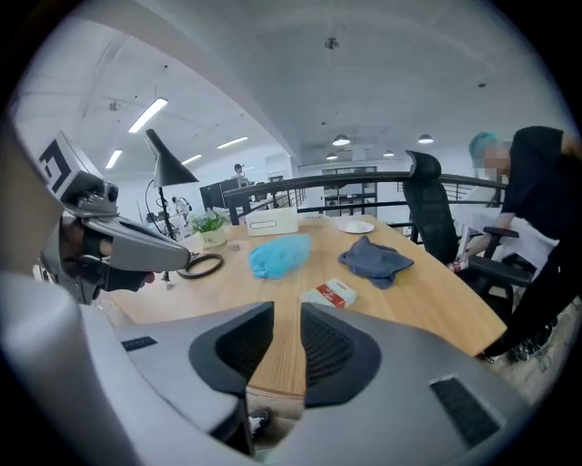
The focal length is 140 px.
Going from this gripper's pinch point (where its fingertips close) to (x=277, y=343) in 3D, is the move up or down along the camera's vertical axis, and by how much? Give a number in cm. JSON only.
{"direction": "down", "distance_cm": 11.2}

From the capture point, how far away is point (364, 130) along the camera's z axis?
3.73m

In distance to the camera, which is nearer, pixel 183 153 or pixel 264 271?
pixel 264 271

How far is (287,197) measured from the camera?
11.015 ft

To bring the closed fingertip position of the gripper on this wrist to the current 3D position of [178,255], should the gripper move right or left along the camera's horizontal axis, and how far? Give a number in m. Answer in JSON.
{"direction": "left", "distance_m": 0.101}

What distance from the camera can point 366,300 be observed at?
0.731ft

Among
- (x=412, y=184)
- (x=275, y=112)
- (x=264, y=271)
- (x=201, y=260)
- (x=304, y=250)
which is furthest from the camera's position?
(x=275, y=112)

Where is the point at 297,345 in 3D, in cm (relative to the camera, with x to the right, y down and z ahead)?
(1.0, 16.3, 16.7)

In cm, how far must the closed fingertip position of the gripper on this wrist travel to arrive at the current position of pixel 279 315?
15.3

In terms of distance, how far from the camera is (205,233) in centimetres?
55.9

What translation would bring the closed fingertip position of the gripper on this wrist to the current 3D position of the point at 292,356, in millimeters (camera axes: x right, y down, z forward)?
(9, 116, 45)

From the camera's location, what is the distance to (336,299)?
21.1 cm

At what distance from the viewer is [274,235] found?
2.126 feet

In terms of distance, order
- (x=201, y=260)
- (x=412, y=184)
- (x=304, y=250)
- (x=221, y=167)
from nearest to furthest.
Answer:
1. (x=304, y=250)
2. (x=201, y=260)
3. (x=412, y=184)
4. (x=221, y=167)

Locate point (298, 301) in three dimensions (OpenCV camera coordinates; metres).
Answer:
(0.015, 0.134, 0.252)

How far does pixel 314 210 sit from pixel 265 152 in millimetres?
4581

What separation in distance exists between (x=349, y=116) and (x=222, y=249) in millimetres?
4936

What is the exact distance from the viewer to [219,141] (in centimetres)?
407.1

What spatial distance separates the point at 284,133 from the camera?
2.71 metres

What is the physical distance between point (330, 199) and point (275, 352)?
21.634ft

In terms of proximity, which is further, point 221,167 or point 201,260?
point 221,167

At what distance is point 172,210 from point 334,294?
601.5 cm

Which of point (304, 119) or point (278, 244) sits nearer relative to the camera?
point (278, 244)

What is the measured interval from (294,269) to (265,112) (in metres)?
2.29

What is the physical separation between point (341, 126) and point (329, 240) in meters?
4.93

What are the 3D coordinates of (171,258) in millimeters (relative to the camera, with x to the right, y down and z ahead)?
(-112, 24, 104)

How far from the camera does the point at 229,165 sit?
4783 millimetres
